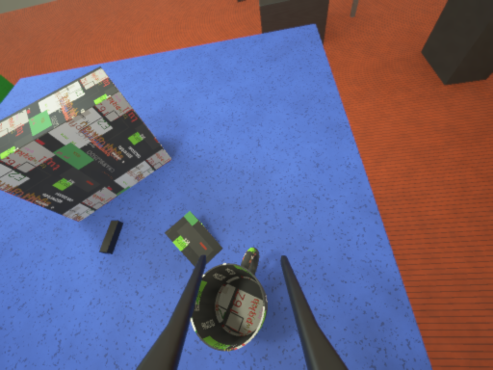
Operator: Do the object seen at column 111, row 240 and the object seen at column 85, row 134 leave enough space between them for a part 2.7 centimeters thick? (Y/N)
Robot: Y
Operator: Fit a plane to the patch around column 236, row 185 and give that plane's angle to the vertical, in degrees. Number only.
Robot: 90
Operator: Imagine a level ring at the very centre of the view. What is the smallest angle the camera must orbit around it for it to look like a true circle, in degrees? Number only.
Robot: 31
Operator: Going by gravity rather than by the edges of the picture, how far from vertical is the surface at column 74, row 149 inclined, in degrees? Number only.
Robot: 0
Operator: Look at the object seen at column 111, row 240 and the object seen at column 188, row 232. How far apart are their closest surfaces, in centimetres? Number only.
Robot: 10.0
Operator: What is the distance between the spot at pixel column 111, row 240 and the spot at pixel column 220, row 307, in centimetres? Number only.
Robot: 20.2
